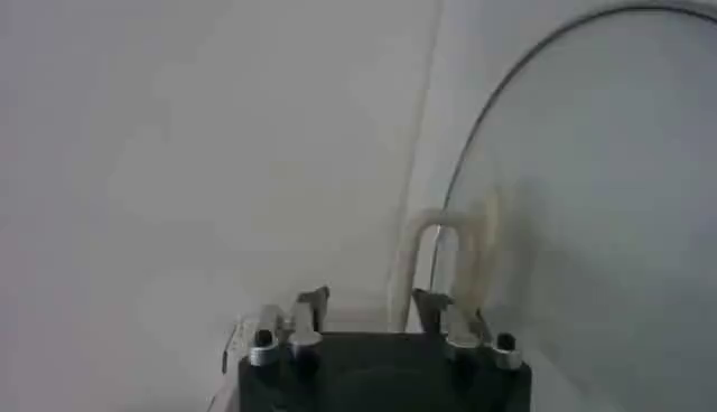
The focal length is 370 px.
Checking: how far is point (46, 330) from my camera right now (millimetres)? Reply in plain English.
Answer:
From the lens, point (46, 330) is about 562 mm away.
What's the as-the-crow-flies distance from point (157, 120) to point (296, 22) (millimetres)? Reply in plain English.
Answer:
From point (157, 120) to point (296, 22) it is 224 mm.
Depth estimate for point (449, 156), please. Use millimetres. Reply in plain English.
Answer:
From the lens, point (449, 156) is about 362 mm away.
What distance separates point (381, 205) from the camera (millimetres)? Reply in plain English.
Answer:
The image puts point (381, 205) at a depth of 533 mm.
